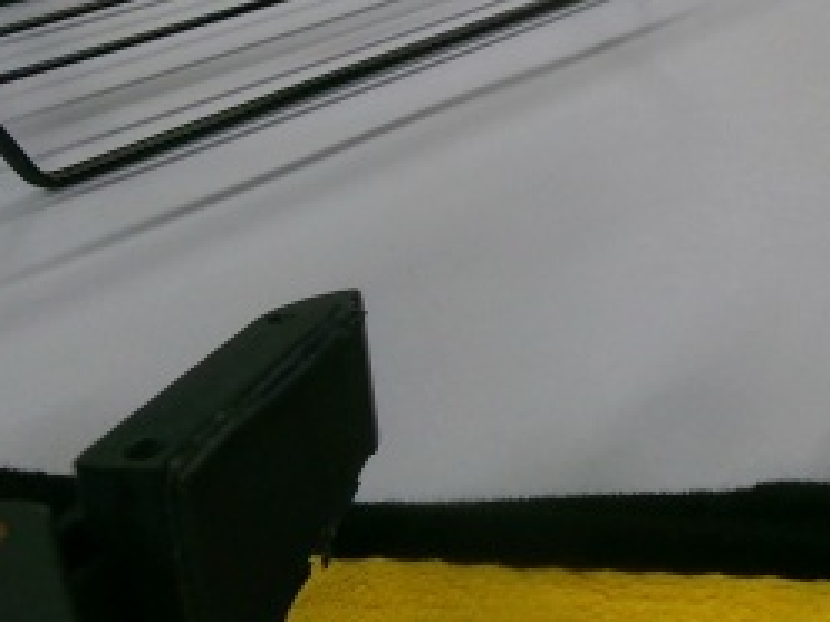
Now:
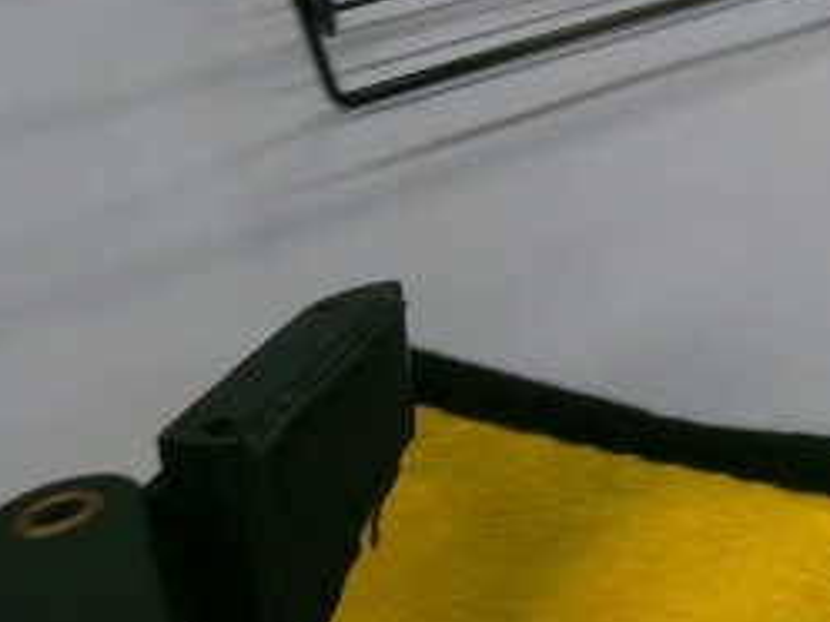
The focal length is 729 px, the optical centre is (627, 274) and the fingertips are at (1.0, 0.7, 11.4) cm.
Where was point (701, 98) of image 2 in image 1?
[473, 136]
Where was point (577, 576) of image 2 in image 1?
out of view
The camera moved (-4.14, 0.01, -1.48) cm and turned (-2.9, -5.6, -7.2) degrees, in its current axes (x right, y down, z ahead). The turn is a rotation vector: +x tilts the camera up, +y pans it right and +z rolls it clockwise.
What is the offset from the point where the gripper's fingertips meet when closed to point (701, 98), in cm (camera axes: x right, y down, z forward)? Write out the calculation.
Match in image 1: (473, 136)
Lens distortion: small
With the camera's turn undone = (473, 136) rotated by (2.9, 5.6, 7.2) degrees = (565, 86)
Disparity in x = 565 - 701 = -136 px
Pixels from centre = 565 - 627 = -62 px
Depth = (focal length * move right - pixels from centre * move ahead) / disparity = (729 * (-4.14) - (-62) * (-1.48)) / (-136) = (-3018.06 - 91.76) / (-136) = -3109.82 / (-136) = 22.9 cm
Right of the camera = (x - centre x) * depth / focal length = (701 - 627) * 22.9 / 729 = 2.3 cm
Down from the camera = (y - centre y) * depth / focal length = (98 - 274) * 22.9 / 729 = -5.5 cm
Offset = (right, down, depth) - fingertips = (2.3, -5.5, 22.9) - (1.0, 0.7, 11.4) = (1.3, -6.2, 11.5) cm
Would the fingertips close on that exact spot? no
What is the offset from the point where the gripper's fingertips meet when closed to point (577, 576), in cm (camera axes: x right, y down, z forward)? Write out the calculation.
Match in image 1: out of view, so can't triangulate
Depth: about 14.1 cm
Right of the camera = (x - centre x) * depth / focal length = (577 - 627) * 14.1 / 729 = -1.0 cm
Down from the camera = (y - centre y) * depth / focal length = (576 - 274) * 14.1 / 729 = 5.8 cm
Offset = (right, down, depth) - fingertips = (-1.0, 5.8, 14.1) - (1.0, 0.7, 11.4) = (-2.0, 5.1, 2.7) cm
Would the fingertips close on that exact spot? no
